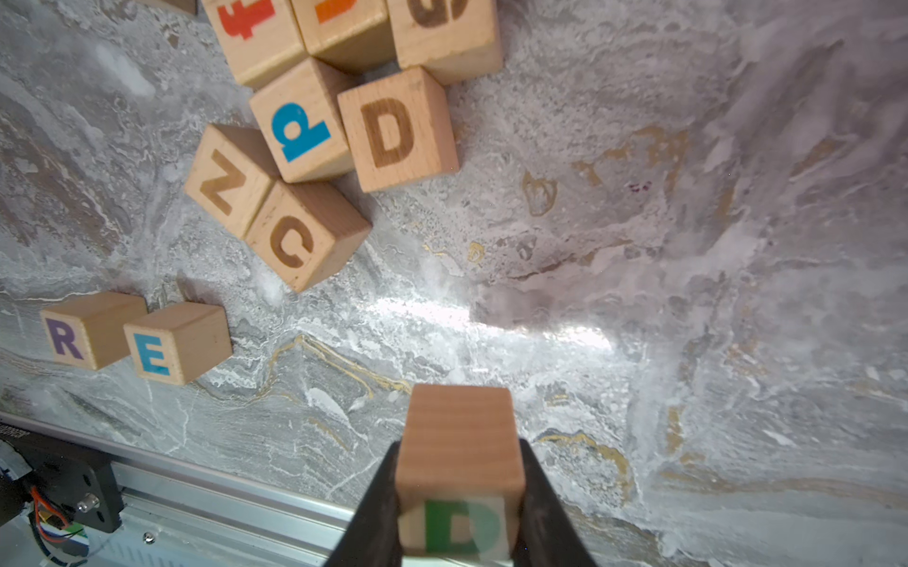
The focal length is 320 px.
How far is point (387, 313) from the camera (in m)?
0.156
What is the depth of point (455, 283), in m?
0.144
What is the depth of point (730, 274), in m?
0.120
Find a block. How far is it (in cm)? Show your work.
Location: (83, 323)
Endpoints: (88, 295), (110, 363)
Size in pixels = sqrt((110 - 88)^2 + (363 - 295)^2) = 71 px
True size ≈ 3.8 cm
Distance from the camera = focal length * true size / size in pixels = 320 * 3.8 / 71 = 17.1 cm
